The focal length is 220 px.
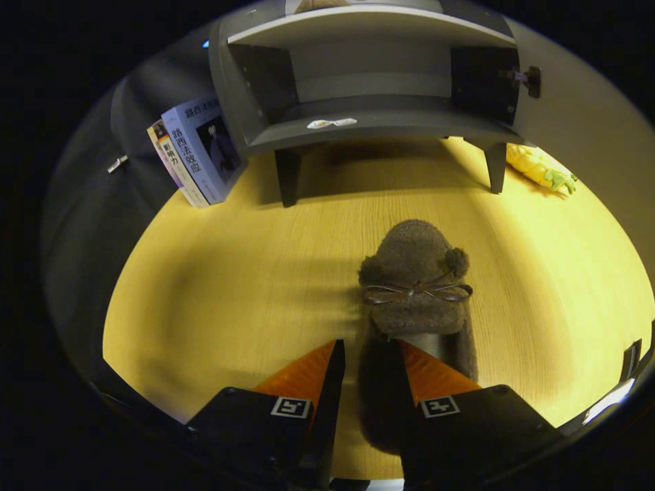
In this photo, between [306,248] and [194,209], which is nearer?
[306,248]

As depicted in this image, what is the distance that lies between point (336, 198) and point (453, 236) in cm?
17.5

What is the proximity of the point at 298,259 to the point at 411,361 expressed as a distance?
18.1 cm

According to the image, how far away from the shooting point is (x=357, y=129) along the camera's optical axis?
8.01 inches

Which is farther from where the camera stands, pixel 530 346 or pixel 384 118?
pixel 384 118

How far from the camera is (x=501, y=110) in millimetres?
184

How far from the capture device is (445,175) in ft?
1.037

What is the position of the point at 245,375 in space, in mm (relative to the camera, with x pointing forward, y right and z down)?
(173, -87, 141)

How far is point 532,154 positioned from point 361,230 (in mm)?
339

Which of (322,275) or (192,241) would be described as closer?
(322,275)

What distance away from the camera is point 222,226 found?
0.339m

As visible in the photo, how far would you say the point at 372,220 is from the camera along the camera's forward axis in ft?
0.900

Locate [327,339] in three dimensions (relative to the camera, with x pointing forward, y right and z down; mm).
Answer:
(185, -3, 97)

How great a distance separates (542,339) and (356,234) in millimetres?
252

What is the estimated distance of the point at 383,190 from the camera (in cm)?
31.2

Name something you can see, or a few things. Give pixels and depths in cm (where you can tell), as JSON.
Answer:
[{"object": "open shoe cabinet", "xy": [362, 123], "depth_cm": 21.2}, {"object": "brown slipper", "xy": [415, 273]}]

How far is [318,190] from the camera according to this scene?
0.344 m

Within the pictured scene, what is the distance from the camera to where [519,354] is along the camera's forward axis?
12.3cm
